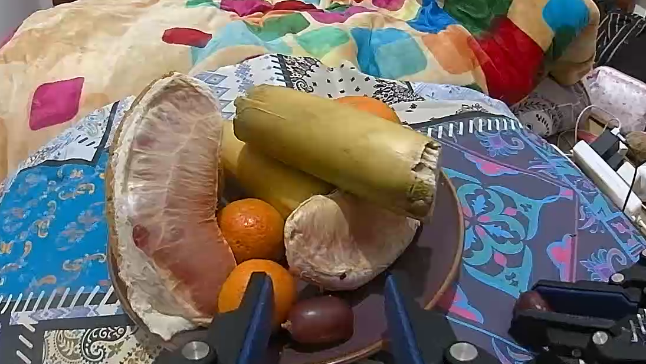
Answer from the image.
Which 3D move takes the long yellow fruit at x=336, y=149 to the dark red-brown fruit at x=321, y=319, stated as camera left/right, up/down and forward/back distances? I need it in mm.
6mm left; 66mm down; 16mm back.
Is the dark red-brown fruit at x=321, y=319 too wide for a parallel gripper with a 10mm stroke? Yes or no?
Yes.
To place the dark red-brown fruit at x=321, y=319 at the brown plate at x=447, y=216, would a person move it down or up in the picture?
Up.
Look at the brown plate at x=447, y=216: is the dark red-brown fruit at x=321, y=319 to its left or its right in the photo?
Left.
